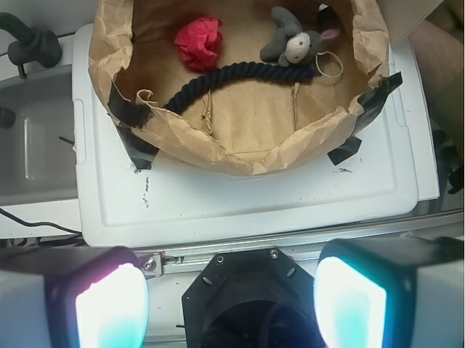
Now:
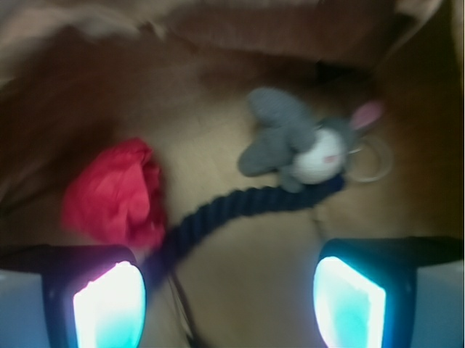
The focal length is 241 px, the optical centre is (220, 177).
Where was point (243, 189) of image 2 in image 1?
[257, 62]
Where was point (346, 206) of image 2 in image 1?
[314, 93]
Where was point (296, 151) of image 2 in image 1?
[288, 38]
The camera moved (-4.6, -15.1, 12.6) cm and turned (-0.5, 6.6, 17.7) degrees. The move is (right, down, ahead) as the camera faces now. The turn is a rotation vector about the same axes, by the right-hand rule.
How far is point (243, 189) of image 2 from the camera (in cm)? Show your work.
Same point in image 1: (257, 62)
Lens distortion: small
Corrected for the turn = (257, 62) rotated by (0.5, -6.6, -17.7) degrees = (193, 58)
Shift in y = 58 − 189 = -131 px
Pixels from centre = 58 − 177 = -119 px
Depth = (focal length × move down − pixels from centre × move ahead) / shift = (241 × (-15.1) − (-119) × 12.6) / (-131) = (-3639.1 − (-1499.4)) / (-131) = -2139.7 / (-131) = 16.3 cm
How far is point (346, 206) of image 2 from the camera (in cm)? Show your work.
Same point in image 1: (314, 93)
Lens distortion: small
Corrected for the turn = (314, 93) rotated by (0.5, -6.6, -17.7) degrees = (255, 73)
Shift in y = 73 − 206 = -133 px
Pixels from centre = 73 − 177 = -104 px
Depth = (focal length × move down − pixels from centre × move ahead) / shift = (241 × (-15.1) − (-104) × 12.6) / (-133) = (-3639.1 − (-1310.4)) / (-133) = -2328.7 / (-133) = 17.5 cm
